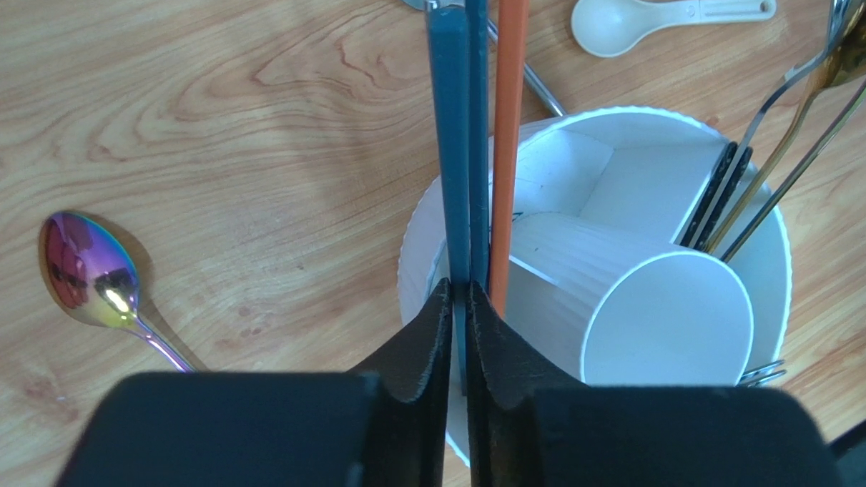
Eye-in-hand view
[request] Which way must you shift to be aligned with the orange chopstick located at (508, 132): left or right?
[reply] Right.
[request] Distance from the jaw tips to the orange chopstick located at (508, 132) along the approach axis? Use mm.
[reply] 9mm.
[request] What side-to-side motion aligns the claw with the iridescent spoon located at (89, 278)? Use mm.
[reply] Left by 160mm.
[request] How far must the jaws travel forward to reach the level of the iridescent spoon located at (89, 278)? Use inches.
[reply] 1.2in.
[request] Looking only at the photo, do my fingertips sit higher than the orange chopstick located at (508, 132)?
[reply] No.
